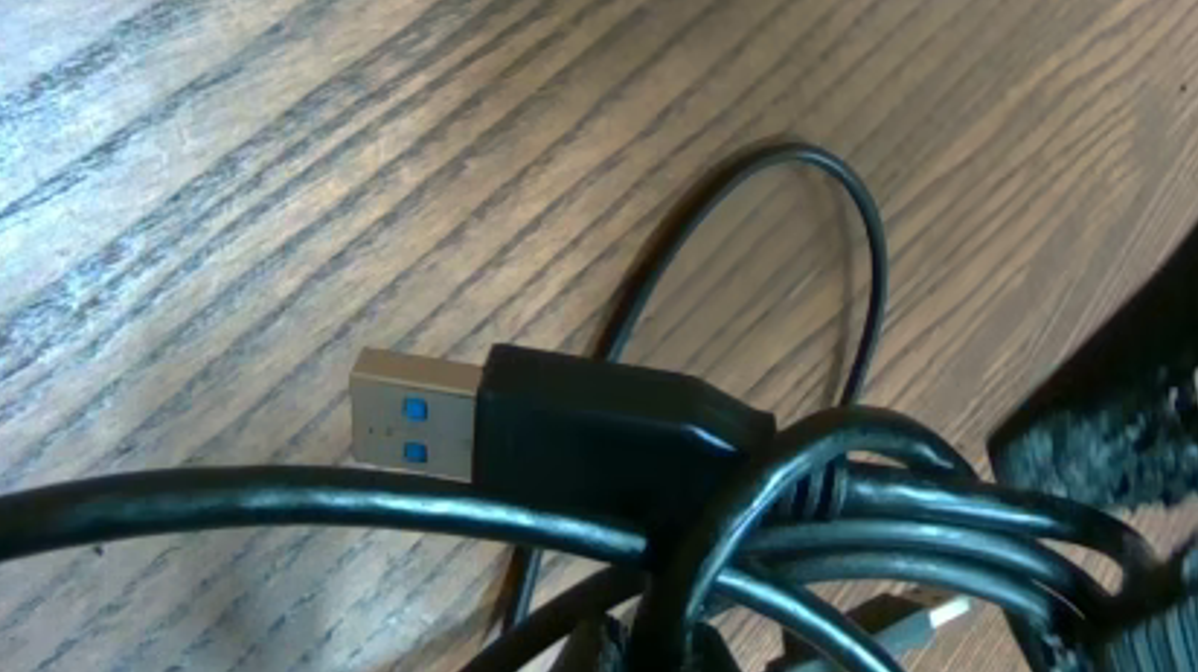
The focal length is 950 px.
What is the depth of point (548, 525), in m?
0.089
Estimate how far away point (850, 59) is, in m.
0.232
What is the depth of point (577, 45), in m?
0.175
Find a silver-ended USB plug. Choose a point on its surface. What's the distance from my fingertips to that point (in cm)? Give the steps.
Where the fingertips would meet: at (650, 665), depth ≈ 9.5 cm
Silver-ended USB plug: at (414, 391), depth ≈ 9.2 cm
Forward = object depth - fingertip depth = 9.2 - 9.5 = -0.3 cm
Right of the fingertips ≈ -2.3 cm
Down from the fingertips ≈ -2.8 cm
Distance = sqrt(forward^2 + right^2 + down^2) = sqrt((-0.3)^2 + (-2.3)^2 + (-2.8)^2) = 3.6 cm
